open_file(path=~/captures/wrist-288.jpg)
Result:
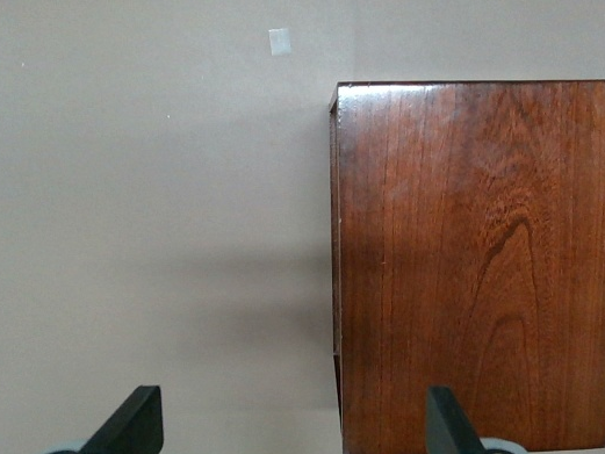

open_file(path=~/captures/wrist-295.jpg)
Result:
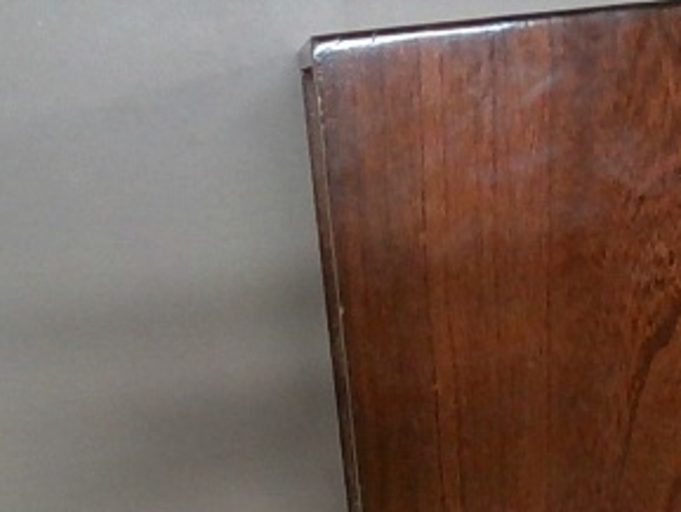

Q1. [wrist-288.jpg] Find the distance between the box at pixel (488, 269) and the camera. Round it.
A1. 38 cm.

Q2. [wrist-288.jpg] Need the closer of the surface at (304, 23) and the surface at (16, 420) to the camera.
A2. The surface at (304, 23).

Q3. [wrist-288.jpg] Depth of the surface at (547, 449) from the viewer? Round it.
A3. 42 cm.

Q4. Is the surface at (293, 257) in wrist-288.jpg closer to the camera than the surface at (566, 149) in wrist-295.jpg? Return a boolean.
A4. False

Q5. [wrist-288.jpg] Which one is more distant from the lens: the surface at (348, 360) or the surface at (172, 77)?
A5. The surface at (172, 77).

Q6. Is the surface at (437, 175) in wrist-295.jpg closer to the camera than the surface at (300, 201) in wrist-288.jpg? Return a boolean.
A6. True

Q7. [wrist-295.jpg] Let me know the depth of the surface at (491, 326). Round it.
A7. 39 cm.

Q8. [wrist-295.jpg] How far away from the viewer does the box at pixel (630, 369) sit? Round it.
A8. 40 cm.

